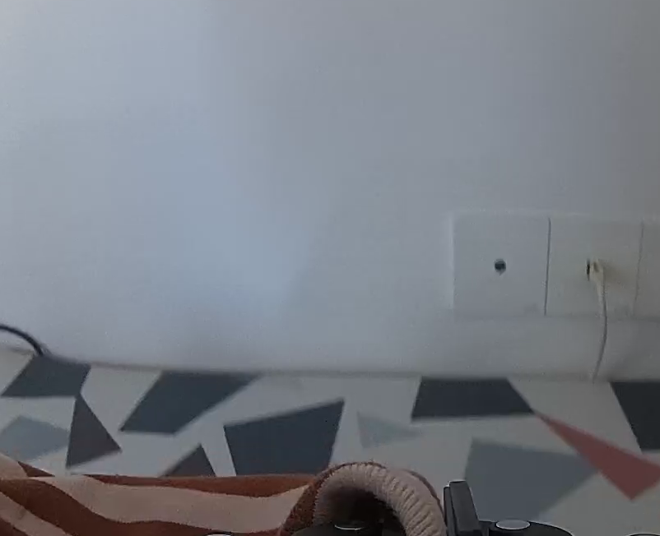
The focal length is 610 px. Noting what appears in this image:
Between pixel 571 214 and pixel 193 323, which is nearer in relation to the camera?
pixel 571 214

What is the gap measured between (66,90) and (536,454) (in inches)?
20.50

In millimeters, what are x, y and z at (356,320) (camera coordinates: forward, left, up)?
(570, -25, -48)

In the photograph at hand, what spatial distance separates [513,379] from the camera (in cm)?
54.2

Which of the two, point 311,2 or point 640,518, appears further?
point 311,2

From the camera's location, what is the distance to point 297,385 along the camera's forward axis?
22.40 inches

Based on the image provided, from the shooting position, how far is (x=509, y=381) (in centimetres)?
53.8

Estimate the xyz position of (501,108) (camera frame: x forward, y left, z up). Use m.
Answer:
(0.496, -0.140, 0.138)

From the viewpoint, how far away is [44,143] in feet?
1.801

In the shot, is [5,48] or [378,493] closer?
[378,493]

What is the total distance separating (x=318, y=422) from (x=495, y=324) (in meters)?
0.187

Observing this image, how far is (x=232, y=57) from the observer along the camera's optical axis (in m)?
0.513

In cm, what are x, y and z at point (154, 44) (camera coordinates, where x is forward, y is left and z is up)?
(51.4, 16.1, 20.1)

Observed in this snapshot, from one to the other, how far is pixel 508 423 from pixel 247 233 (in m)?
0.282

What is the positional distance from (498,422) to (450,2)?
1.153 feet

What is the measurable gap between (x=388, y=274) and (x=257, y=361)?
153mm

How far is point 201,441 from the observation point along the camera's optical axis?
49.7 cm

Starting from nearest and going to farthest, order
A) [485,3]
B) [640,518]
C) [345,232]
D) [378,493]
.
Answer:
[378,493] → [640,518] → [485,3] → [345,232]

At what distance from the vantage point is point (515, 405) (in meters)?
0.500

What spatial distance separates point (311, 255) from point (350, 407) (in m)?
0.140

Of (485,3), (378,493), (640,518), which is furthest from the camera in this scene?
(485,3)

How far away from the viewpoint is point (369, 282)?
1.835ft

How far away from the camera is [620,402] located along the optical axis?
19.13 inches
